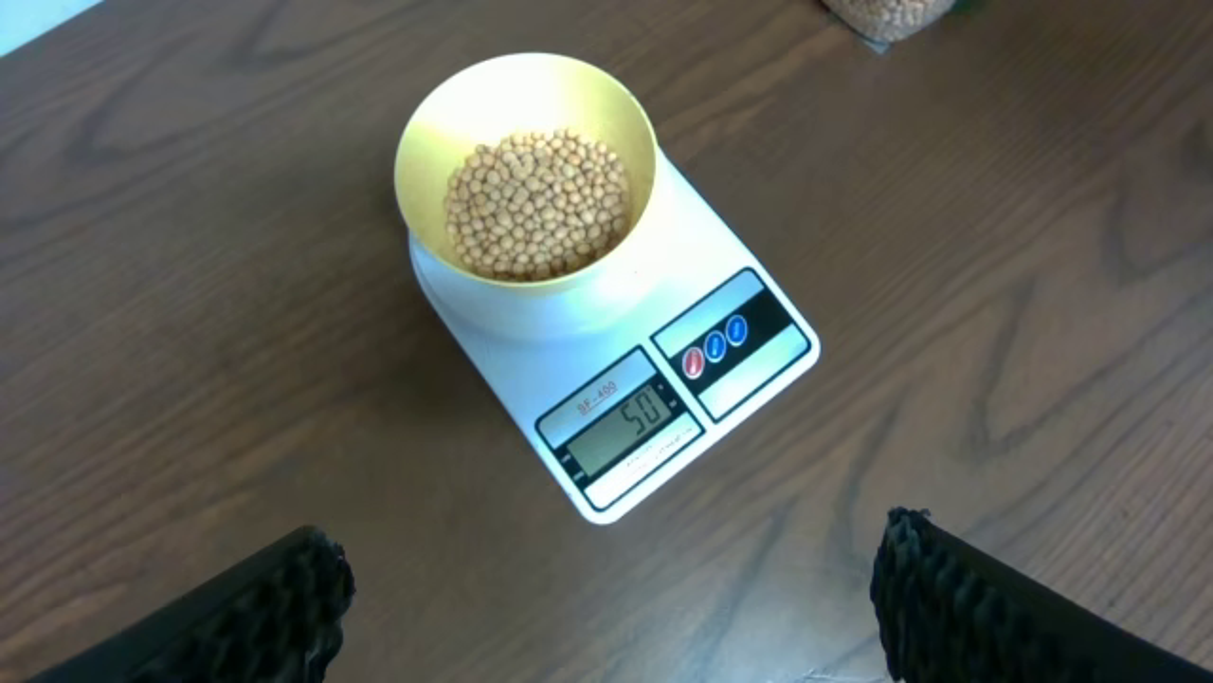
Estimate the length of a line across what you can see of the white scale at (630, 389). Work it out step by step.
True size: about 15.1 cm
Edges: (497, 391), (723, 222)
Size in the image = sqrt((723 - 497)^2 + (391 - 222)^2) = 282 px
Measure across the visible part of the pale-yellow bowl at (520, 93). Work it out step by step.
True size: about 11.7 cm
Edges: (397, 166), (652, 179)
Size in the image = sqrt((652 - 397)^2 + (179 - 166)^2) = 255 px
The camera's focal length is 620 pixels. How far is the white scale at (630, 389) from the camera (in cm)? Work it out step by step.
Depth = focal length * true size / size in the image = 620 * 15.1 / 282 = 33.2 cm
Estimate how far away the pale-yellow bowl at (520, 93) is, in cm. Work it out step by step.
Depth = focal length * true size / size in the image = 620 * 11.7 / 255 = 28.4 cm
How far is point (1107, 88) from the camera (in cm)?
38.5
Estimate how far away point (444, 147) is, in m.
0.301
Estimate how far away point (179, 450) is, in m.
0.323
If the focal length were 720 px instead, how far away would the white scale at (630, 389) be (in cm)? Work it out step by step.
Depth = focal length * true size / size in the image = 720 * 15.1 / 282 = 38.6 cm
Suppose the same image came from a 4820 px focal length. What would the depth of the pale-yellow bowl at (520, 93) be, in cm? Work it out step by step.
Depth = focal length * true size / size in the image = 4820 * 11.7 / 255 = 221.2 cm
